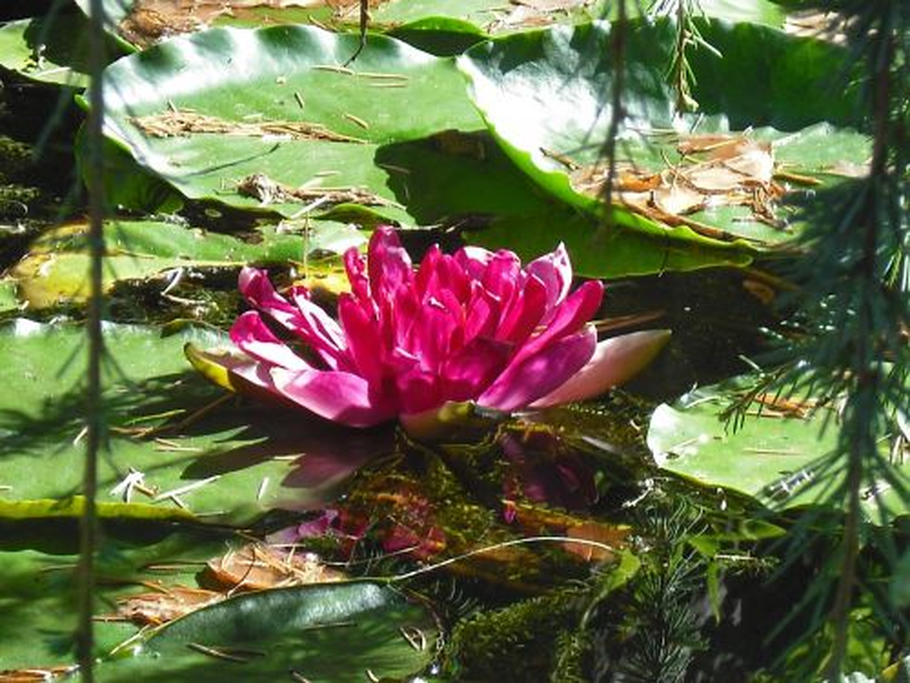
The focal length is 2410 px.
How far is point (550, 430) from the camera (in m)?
0.675
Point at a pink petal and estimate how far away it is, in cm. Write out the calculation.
Pixel: (608, 366)
Opposite edges: (532, 407), (668, 330)
Size in pixels = √((668 − 532)² + (407 − 330)²) = 156 px
Real size ≈ 4.4 cm
Distance = focal length × real size / size in pixels = 2410 × 4.4 / 156 = 68.0 cm
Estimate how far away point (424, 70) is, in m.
0.871
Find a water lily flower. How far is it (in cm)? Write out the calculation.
Pixel: (432, 337)
Opposite edges: (192, 356), (665, 334)
Size in pixels = √((665 − 192)² + (356 − 334)²) = 474 px
Real size ≈ 13.2 cm
Distance = focal length × real size / size in pixels = 2410 × 13.2 / 474 = 67.1 cm
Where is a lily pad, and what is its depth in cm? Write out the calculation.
Pixel: (308, 124)
Opposite edges: (108, 91), (530, 186)
Size in pixels = √((530 − 108)² + (186 − 91)²) = 433 px
Real size ≈ 15.0 cm
Distance = focal length × real size / size in pixels = 2410 × 15.0 / 433 = 83.5 cm
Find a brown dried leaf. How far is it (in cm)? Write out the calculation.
Pixel: (233, 126)
Opposite edges: (130, 121), (364, 141)
Size in pixels = √((364 − 130)² + (141 − 121)²) = 235 px
Real size ≈ 8.1 cm
Distance = focal length × real size / size in pixels = 2410 × 8.1 / 235 = 83.1 cm
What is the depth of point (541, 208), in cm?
80.9
